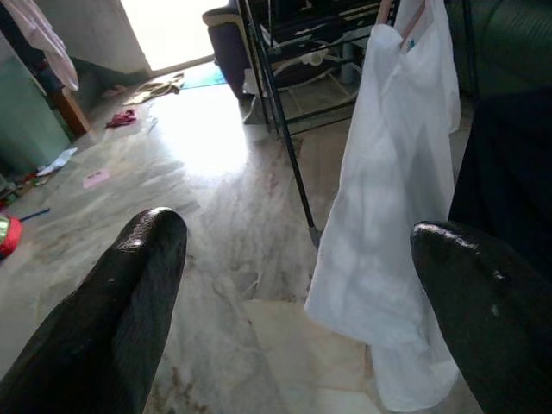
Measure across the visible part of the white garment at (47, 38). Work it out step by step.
Real span ~ 13.1 cm
Endpoints: (35, 47), (55, 34)
Span in the image = sqrt((55 - 35)**2 + (47 - 34)**2) = 24 px
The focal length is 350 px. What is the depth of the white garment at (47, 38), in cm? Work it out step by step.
Distance = focal length * real span / span in the image = 350 * 13.1 / 24 = 191.0 cm
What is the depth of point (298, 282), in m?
1.02
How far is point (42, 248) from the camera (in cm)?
138.9
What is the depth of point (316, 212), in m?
1.22
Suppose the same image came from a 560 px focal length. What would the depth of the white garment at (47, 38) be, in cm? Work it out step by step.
Distance = focal length * real span / span in the image = 560 * 13.1 / 24 = 305.7 cm
